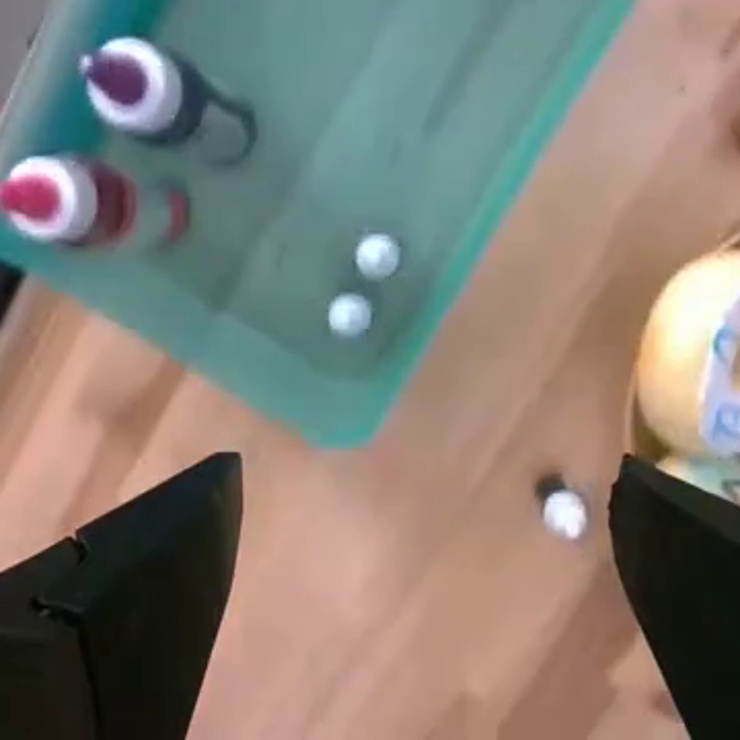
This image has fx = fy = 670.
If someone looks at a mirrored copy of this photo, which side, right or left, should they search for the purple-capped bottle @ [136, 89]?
right

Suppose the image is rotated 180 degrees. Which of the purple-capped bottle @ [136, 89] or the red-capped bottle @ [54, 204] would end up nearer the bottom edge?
the purple-capped bottle

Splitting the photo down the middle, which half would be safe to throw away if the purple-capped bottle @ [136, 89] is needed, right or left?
right

